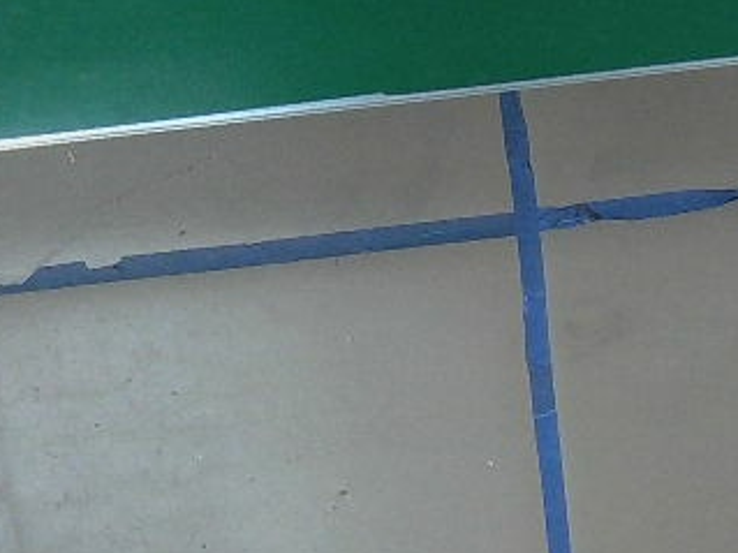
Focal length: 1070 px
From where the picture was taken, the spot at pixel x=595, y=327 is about 46.1 centimeters away.
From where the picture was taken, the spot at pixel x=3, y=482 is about 49.0 centimeters away.
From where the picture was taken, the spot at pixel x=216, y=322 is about 47.6 centimeters away.
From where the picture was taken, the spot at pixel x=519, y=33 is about 38.3 centimeters away.
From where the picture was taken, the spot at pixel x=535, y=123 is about 45.7 centimeters away.
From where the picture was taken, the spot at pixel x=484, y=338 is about 46.6 centimeters away.
